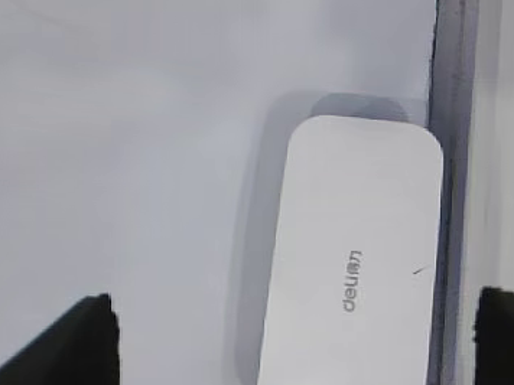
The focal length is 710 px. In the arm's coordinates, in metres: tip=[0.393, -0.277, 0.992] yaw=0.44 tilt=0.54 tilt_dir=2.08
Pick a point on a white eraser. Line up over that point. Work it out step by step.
White eraser: pixel (350, 289)
Where the gripper would land: (303, 302)
Error right in the picture ≈ 0.018 m
Error up in the picture ≈ 0.005 m
Picture right, in the arm's axes = (cos(yaw), sin(yaw)) = (cos(0.44), sin(0.44)) = (0.905, 0.426)
Picture up, in the arm's axes = (-sin(yaw), cos(yaw)) = (-0.426, 0.905)
Move = error right · picture right + error up · picture up = 0.018 · (0.905, 0.426) + 0.005 · (-0.426, 0.905) = (0.014, 0.012) m
Goal = tip + move = (0.393, -0.277) + (0.014, 0.012) = (0.407, -0.265) m
Distance to move = √(0.014² + 0.012²) = 0.018 m
Lined up to begin with (within 0.02 m)? 0.018 < 0.02, so yes
